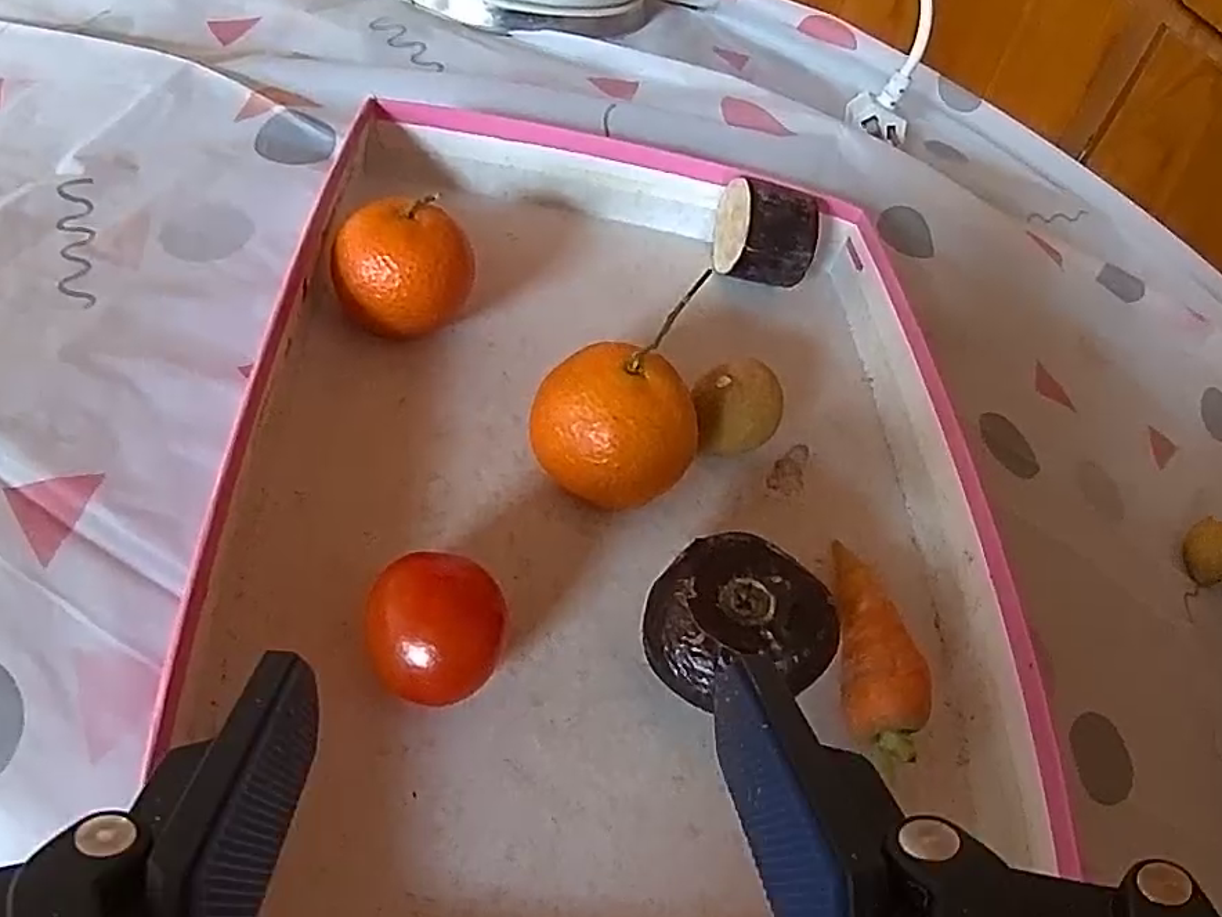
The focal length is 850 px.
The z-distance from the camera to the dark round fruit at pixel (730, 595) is 17.6 cm.
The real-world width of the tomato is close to 2.7 cm.
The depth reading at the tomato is 15.9 cm.
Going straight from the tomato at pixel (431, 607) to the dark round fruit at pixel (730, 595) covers 6.4 cm.
